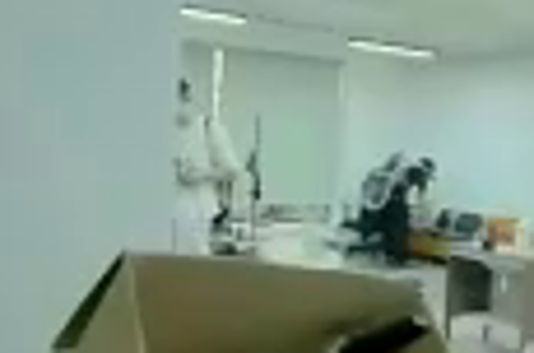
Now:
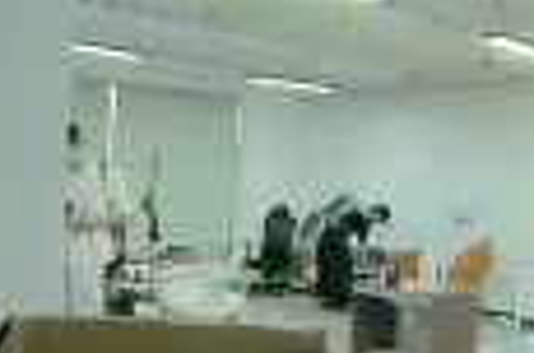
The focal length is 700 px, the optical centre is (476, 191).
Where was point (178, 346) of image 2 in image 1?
[281, 288]
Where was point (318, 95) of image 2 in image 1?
[419, 60]
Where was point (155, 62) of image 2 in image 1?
[261, 26]
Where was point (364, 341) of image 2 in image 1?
[458, 301]
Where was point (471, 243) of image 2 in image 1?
out of view
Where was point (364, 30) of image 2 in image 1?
out of view
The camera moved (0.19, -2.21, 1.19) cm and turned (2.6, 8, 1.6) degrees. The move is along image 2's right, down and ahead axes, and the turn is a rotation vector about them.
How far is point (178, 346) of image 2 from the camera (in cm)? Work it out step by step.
Match in image 1: (281, 288)
Lens distortion: too large to triangulate
Depth ~ 90.7 cm
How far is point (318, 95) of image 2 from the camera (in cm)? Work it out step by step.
Match in image 1: (419, 60)
Lens distortion: small
Corrected for the turn = (419, 60) rotated by (-2.6, -8, -1.6) degrees = (316, 93)
Parallax in x = 316 - 318 = -2 px, too small to triangulate
Depth ~ 489.1 cm
